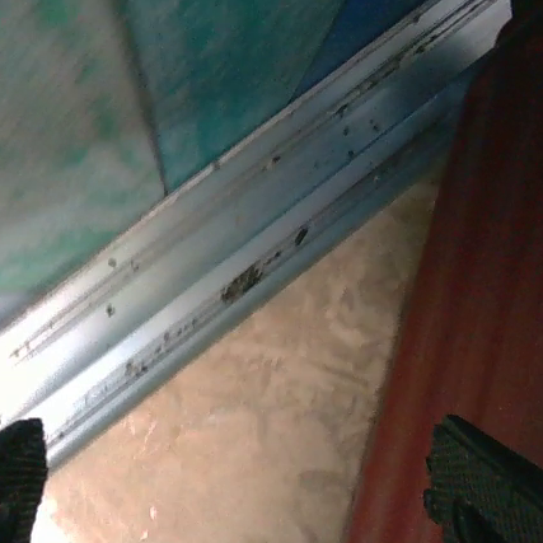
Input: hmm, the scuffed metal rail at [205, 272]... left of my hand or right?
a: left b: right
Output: a
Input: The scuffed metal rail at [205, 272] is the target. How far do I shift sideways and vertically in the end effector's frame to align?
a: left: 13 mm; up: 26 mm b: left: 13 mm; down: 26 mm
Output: b
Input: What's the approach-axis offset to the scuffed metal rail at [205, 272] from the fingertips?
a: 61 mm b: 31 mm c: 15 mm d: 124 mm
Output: d
